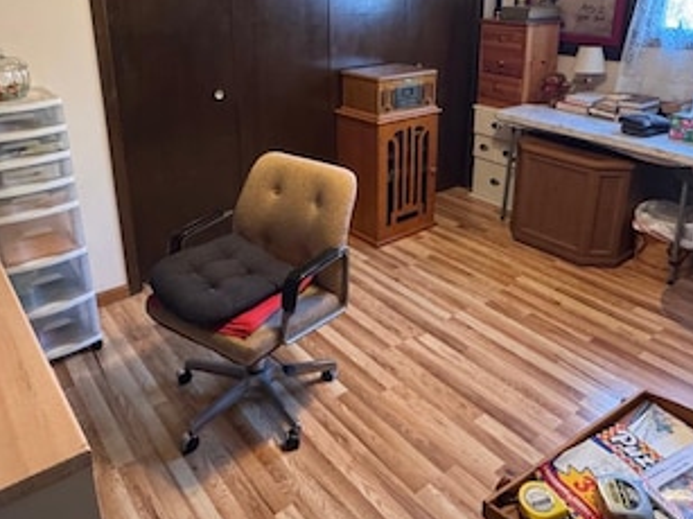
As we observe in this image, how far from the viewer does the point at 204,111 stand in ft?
9.03

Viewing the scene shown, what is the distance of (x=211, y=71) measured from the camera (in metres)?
2.69

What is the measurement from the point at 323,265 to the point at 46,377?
85 cm

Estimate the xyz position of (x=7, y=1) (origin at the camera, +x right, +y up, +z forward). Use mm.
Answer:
(-1292, 999, 2051)

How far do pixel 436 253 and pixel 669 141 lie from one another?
133 centimetres

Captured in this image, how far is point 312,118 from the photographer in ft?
10.4

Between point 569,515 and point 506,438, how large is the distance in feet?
2.78

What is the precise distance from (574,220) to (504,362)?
42.7 inches

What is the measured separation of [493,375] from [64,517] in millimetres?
1609

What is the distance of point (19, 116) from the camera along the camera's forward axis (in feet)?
6.73

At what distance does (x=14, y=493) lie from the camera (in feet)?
3.61

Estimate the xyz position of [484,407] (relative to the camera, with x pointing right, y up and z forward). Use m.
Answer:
(0.51, -0.52, 2.18)

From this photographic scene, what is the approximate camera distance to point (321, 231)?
2050mm

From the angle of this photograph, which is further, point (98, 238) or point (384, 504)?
point (98, 238)

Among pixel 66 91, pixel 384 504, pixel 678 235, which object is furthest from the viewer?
pixel 678 235

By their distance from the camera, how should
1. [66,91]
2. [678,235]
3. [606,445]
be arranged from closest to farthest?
1. [606,445]
2. [66,91]
3. [678,235]

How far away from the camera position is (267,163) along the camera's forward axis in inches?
87.2

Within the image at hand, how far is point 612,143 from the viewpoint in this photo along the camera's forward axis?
8.92 ft

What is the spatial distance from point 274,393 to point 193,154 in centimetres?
129

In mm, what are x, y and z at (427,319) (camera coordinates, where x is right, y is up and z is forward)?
(382, -248, 2689)

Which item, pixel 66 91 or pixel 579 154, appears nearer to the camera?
pixel 66 91

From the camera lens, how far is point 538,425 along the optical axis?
2098mm
